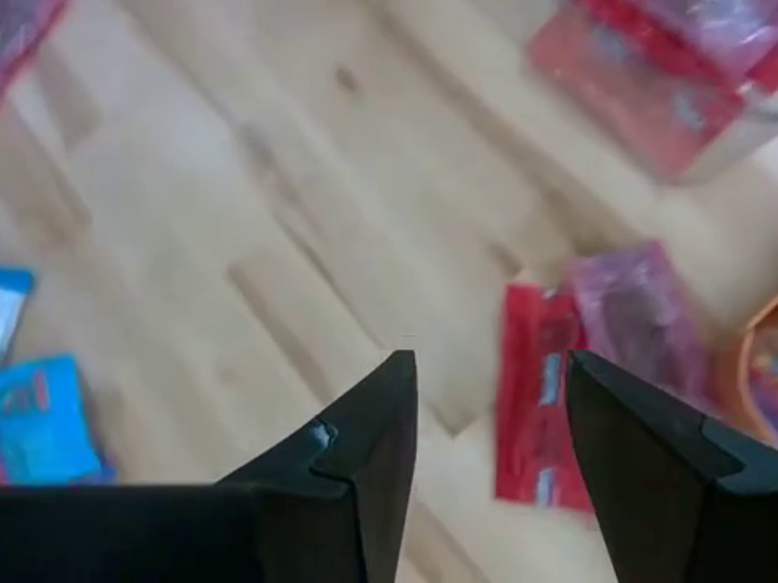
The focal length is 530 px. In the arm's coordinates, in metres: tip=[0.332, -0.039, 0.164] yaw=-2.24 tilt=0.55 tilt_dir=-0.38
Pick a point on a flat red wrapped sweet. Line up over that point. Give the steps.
Flat red wrapped sweet: at (535, 413)
Going straight down, the gripper lands at: (531, 377)
Offset right in the picture ≈ 0.001 m
Offset up in the picture ≈ -0.018 m
Picture right, in the arm's axes = (cos(yaw), sin(yaw)) = (cos(-2.24), sin(-2.24)) = (-0.620, -0.784)
Picture up, in the arm's axes = (-sin(yaw), cos(yaw)) = (0.784, -0.620)
Move = offset right × picture right + offset up × picture up = 0.001 × (-0.620, -0.784) + (-0.018) × (0.784, -0.620) = (-0.015, 0.010) m
New position = tip + move = (0.332, -0.039) + (-0.015, 0.010) = (0.317, -0.029) m
Distance to move = √((-0.015)² + 0.010²) = 0.018 m
Lined up to begin with (within 0.02 m)? 0.018 < 0.02, so yes
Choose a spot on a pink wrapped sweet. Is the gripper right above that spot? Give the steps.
Pink wrapped sweet: at (637, 332)
Going straight down, the gripper lands at: (531, 377)
Offset right in the picture ≈ 0.055 m
Offset up in the picture ≈ 0.023 m
Picture right, in the arm's axes = (cos(yaw), sin(yaw)) = (cos(-2.24), sin(-2.24)) = (-0.620, -0.784)
Picture up, in the arm's axes = (-sin(yaw), cos(yaw)) = (0.784, -0.620)
Move = offset right × picture right + offset up × picture up = 0.055 × (-0.620, -0.784) + 0.023 × (0.784, -0.620) = (-0.016, -0.057) m
New position = tip + move = (0.332, -0.039) + (-0.016, -0.057) = (0.316, -0.096) m
Distance to move = √((-0.016)² + (-0.057)²) = 0.059 m
Lined up (within 0.02 m)? 0.059 ≥ 0.02, so no
